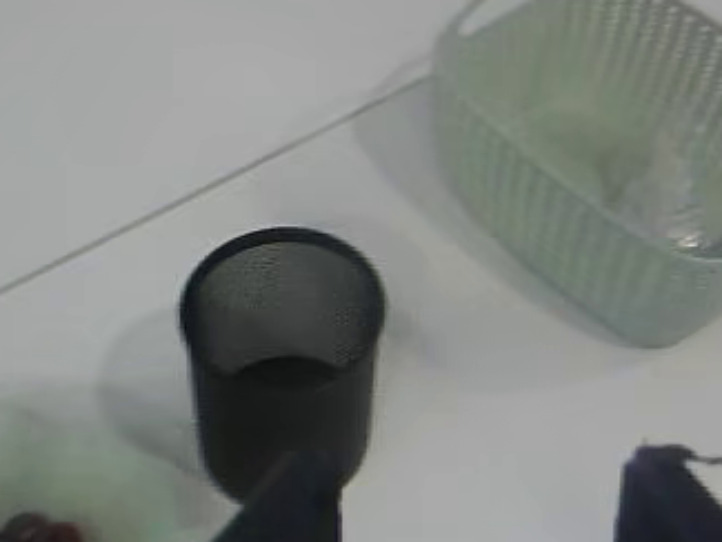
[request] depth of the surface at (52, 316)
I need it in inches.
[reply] 22.4
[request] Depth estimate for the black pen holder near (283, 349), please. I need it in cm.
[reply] 53.5
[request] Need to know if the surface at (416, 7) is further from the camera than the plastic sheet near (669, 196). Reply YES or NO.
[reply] YES
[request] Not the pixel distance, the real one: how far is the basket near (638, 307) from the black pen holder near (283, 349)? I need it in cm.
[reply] 17.6
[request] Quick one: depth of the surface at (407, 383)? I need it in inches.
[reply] 21.6
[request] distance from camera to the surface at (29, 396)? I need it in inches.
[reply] 21.2
